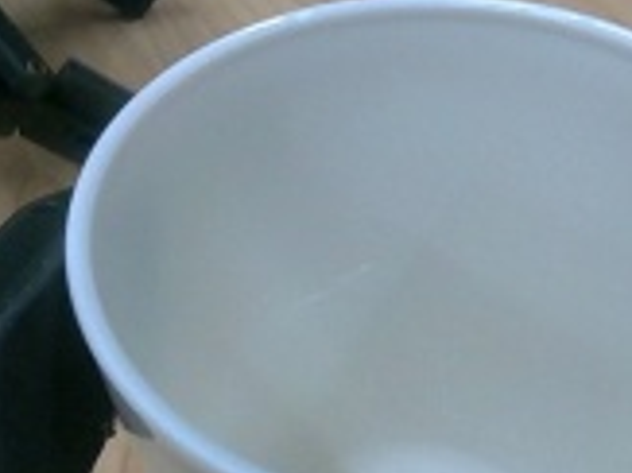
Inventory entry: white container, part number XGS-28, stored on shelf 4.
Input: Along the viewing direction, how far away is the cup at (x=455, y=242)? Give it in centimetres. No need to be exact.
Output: 12 cm.
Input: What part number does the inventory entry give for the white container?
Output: The inventory entry gives the part number as XGS-28.
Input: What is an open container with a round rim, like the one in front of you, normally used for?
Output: It's normally used for holding things, such as liquids or small items.
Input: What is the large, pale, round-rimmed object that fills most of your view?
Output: It's an open, hollow container that looks like a white cup or tub, seen from above.
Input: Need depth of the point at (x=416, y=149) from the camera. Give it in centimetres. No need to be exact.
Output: 11 cm.
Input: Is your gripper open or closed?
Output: I can't tell for sure, because the gripper's fingers can't be clearly made out in this view.
